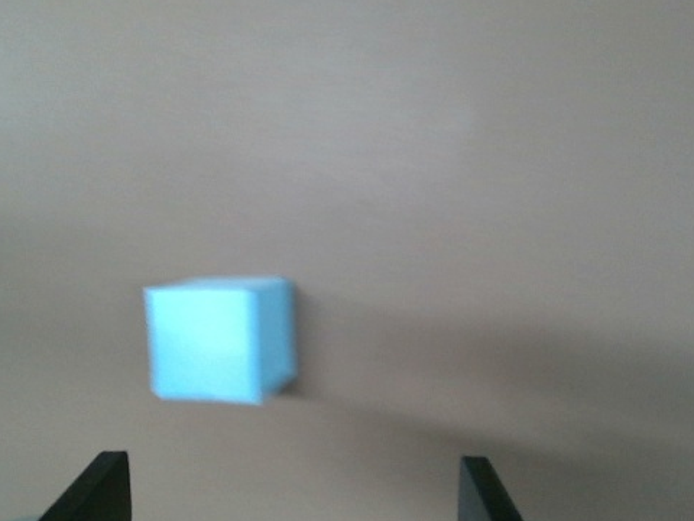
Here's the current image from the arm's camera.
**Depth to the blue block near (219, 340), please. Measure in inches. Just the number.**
11.7

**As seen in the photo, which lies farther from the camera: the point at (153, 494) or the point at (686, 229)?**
point at (153, 494)

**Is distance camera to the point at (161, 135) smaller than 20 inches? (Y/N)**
Y

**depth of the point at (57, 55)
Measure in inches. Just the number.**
14.4

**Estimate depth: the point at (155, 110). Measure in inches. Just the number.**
13.9

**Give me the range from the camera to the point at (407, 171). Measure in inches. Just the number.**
12.8

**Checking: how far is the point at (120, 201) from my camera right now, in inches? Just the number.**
14.3

